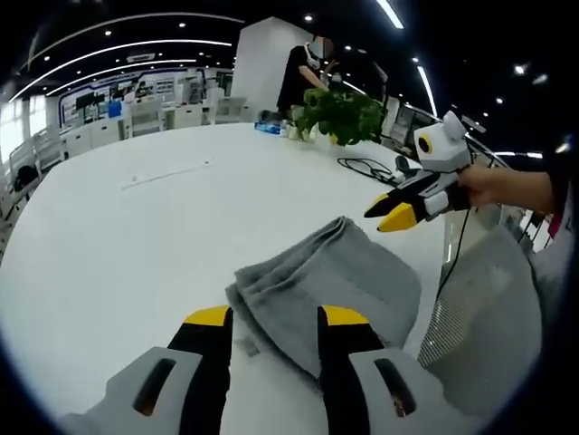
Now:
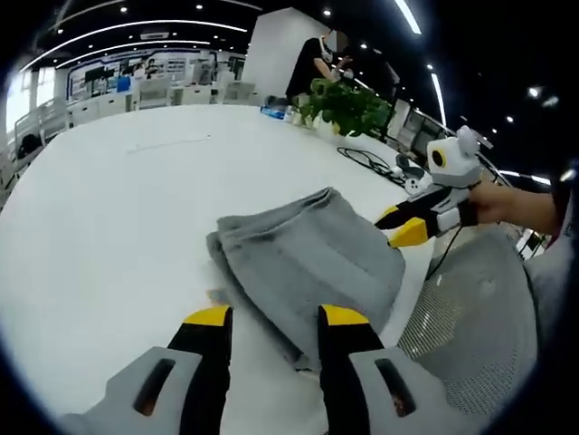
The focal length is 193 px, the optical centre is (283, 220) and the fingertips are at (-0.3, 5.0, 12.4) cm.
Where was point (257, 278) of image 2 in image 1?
[284, 330]
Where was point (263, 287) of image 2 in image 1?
[290, 336]
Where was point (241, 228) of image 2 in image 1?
[262, 279]
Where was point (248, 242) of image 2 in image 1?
[270, 294]
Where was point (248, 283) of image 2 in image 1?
[276, 336]
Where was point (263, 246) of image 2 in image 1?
[285, 294]
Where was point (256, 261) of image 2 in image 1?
[280, 311]
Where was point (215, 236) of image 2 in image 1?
[236, 289]
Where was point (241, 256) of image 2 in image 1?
[266, 311]
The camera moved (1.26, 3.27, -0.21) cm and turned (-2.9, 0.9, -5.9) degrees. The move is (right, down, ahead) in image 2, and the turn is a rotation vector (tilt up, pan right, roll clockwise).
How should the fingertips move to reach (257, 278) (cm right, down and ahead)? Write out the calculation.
In image 1: (284, 330)
Lens distortion: too large to triangulate
Depth ≈ 14.5 cm
Right of the camera = (x - centre x) · depth / focal length = (257 - 283) · 14.5 / 193 = -2.0 cm
Down from the camera = (y - centre y) · depth / focal length = (278 - 220) · 14.5 / 193 = 4.4 cm
Offset = (right, down, depth) - fingertips = (-2.0, 4.4, 14.5) - (-0.3, 5.0, 12.4) = (-1.7, -0.6, 2.1) cm
If I closed now, would that point be between the fingertips? no
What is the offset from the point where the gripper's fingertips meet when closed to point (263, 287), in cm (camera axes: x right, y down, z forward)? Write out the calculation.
In image 1: (290, 336)
Lens distortion: too large to triangulate
Depth ≈ 14.3 cm
Right of the camera ≈ -1.5 cm
Down from the camera ≈ 5.2 cm
Offset = (right, down, depth) - fingertips = (-1.5, 5.2, 14.3) - (-0.3, 5.0, 12.4) = (-1.2, 0.2, 1.9) cm
If I closed now, would that point be between the fingertips? no
